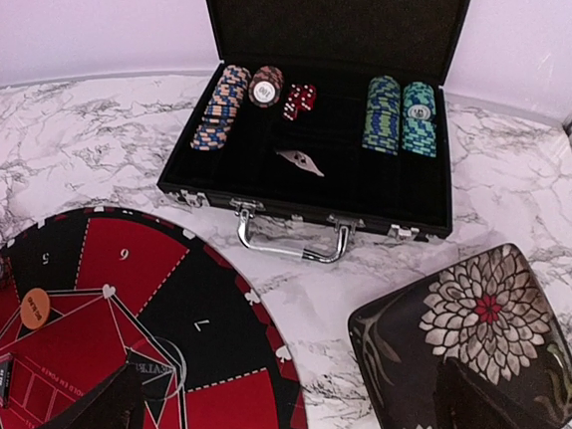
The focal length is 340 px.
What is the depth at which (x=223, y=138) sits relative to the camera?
37.4 cm

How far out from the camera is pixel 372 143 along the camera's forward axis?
34.1 cm

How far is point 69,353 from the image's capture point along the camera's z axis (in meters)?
0.287

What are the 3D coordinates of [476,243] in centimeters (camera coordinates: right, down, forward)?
(19.9, 3.0, 32.0)

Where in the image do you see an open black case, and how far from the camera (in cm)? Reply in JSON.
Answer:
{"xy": [326, 176], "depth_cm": 36.1}

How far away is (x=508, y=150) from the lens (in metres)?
0.374

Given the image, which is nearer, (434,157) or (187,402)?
(187,402)

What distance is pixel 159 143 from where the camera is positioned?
16.24 inches

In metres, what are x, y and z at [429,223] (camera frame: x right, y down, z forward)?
(0.132, 0.008, 0.299)

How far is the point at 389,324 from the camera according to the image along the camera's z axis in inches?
10.89

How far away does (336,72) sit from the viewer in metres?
0.402

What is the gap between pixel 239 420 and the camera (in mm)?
256

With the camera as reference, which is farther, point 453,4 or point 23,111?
point 23,111

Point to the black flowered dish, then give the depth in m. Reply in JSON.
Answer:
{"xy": [475, 335], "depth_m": 0.268}

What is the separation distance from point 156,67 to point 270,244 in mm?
377

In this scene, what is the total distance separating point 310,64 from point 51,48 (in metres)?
0.486

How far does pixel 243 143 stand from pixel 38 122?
39.4 cm

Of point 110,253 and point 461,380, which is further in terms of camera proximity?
point 110,253

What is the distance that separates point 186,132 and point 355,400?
1.069 ft
